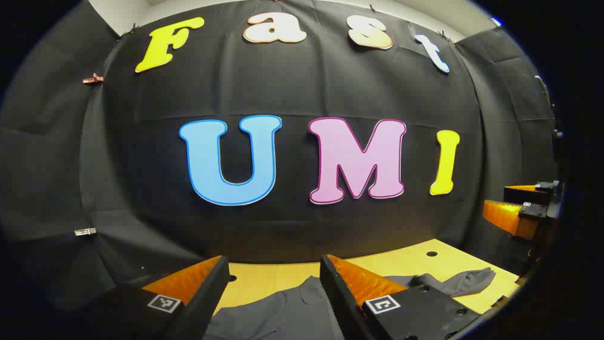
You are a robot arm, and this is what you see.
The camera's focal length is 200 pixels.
1. What's the camera's distance to the point at 403,64?
55.3 centimetres
2. What's the camera's distance to the point at 219,226?
58.3 centimetres
3. What's the camera's distance to the point at 390,167?
59.5 centimetres
4. What's the camera's distance to the point at 175,88?
49.2 centimetres
5. What's the camera's distance to the point at 337,133?
57.0 centimetres
6. What's the camera's distance to the point at 145,267?
46.1 centimetres
7. Please tell me the depth of the point at 250,64 as seen from the camera.
51.9 centimetres
